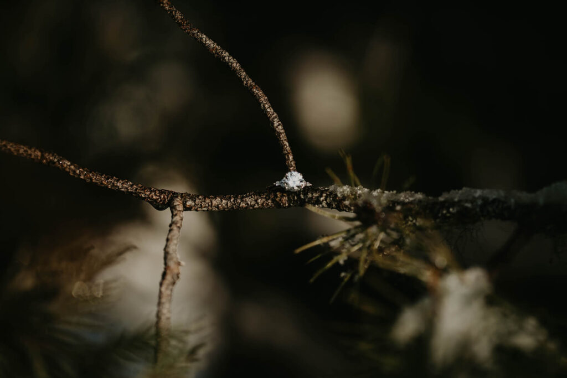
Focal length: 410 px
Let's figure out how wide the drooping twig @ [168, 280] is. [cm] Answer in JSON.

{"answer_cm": 0.4}

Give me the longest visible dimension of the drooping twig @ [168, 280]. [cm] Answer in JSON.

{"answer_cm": 5.0}

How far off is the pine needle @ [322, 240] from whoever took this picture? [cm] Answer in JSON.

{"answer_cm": 13.1}

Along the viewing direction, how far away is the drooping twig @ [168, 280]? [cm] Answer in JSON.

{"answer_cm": 12.0}

